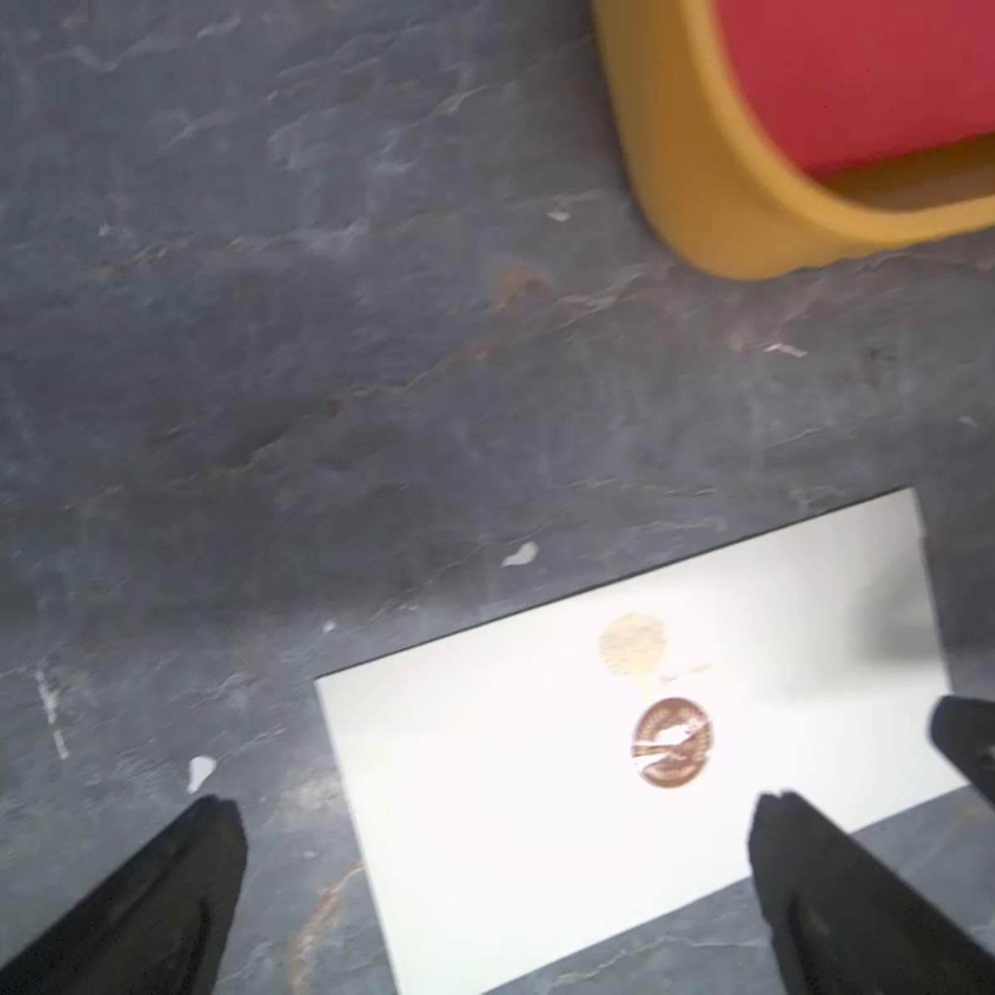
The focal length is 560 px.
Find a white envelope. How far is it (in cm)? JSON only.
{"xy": [529, 847], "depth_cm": 18.9}
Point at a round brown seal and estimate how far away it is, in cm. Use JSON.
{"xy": [673, 740], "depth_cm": 19.7}
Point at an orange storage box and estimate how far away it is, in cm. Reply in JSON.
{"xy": [745, 215], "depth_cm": 14.2}
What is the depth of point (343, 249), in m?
0.170
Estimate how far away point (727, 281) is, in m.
0.192
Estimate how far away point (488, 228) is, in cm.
17.8
